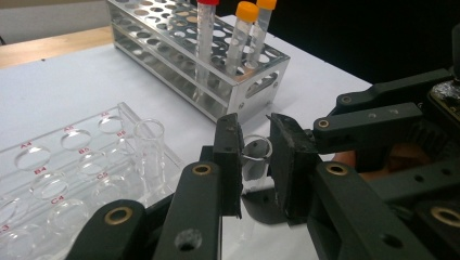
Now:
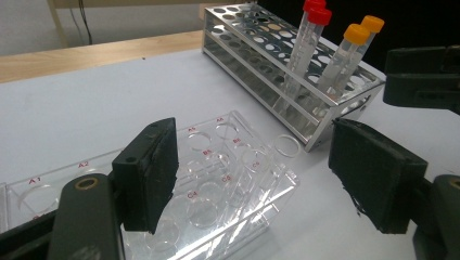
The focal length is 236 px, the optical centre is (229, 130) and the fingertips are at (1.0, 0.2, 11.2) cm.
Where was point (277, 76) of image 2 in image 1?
[186, 63]
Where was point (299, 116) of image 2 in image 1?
[213, 100]
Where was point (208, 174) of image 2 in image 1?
[86, 174]
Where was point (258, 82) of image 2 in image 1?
[171, 72]
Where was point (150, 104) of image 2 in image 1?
[49, 109]
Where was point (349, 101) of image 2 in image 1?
[251, 79]
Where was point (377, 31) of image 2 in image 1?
[272, 8]
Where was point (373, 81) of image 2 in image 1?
[278, 57]
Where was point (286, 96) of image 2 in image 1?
[196, 82]
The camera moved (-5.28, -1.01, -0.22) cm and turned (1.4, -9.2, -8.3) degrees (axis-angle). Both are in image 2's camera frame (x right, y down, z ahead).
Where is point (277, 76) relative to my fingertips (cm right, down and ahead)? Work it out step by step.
Match in image 1: (186, 63)
Lens distortion: small
With the camera's turn undone = (186, 63) rotated by (-1.4, 9.2, 8.3) degrees = (234, 67)
Shift in x = 234 − 277 = -43 px
Pixels from centre = 234 − 229 = 5 px
Depth = (focal length × move right − pixels from centre × move ahead) / shift = (236 × (-5.28) − 5 × (-0.22)) / (-43) = (-1246.08 − (-1.1)) / (-43) = -1244.98 / (-43) = 29.0 cm
Right of the camera = (x − centre x) × depth / focal length = (277 − 229) × 29.0 / 236 = 5.9 cm
Down from the camera = (y − centre y) × depth / focal length = (76 − 130) × 29.0 / 236 = -6.6 cm
Offset = (right, down, depth) − fingertips = (5.9, -6.6, 29.0) − (1.0, 0.2, 11.2) = (4.9, -6.8, 17.8) cm
Would closing now pinch that exact spot? no
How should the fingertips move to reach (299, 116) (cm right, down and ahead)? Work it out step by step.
Match in image 1: (213, 100)
Lens distortion: small
With the camera's turn undone = (213, 100) rotated by (-1.4, 9.2, 8.3) degrees = (255, 106)
Shift in x = 255 − 299 = -44 px
Pixels from centre = 255 − 229 = 26 px
Depth = (focal length × move right − pixels from centre × move ahead) / shift = (236 × (-5.28) − 26 × (-0.22)) / (-44) = (-1246.08 − (-5.72)) / (-44) = -1240.36 / (-44) = 28.2 cm
Right of the camera = (x − centre x) × depth / focal length = (299 − 229) × 28.2 / 236 = 8.4 cm
Down from the camera = (y − centre y) × depth / focal length = (116 − 130) × 28.2 / 236 = -1.7 cm
Offset = (right, down, depth) − fingertips = (8.4, -1.7, 28.2) − (1.0, 0.2, 11.2) = (7.4, -1.9, 17.0) cm
Would closing now pinch that exact spot? no
